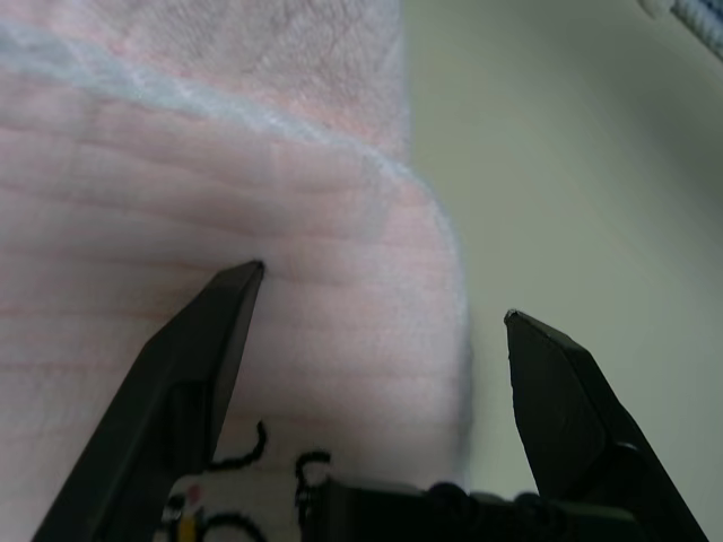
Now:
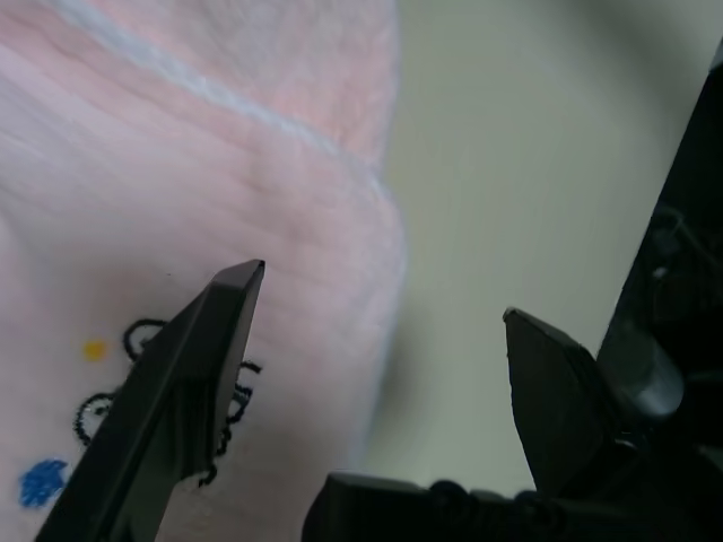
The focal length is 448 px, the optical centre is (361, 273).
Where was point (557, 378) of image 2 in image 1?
on the gripper
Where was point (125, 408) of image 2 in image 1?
on the gripper
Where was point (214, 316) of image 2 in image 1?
on the gripper
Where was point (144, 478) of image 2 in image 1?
on the gripper
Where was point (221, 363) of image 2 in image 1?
on the gripper
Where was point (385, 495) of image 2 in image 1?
on the gripper
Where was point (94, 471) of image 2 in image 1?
on the gripper
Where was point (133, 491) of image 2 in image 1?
on the gripper
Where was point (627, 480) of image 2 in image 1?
on the gripper
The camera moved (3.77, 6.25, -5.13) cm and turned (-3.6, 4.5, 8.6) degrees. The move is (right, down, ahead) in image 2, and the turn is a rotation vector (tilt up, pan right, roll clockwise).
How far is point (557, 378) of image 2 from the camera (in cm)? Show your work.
Match in image 1: it moves with the camera, so can't triangulate
Estimated depth ≈ 9.7 cm
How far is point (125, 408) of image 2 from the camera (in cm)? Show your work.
Match in image 1: it moves with the camera, so can't triangulate
Estimated depth ≈ 6.8 cm
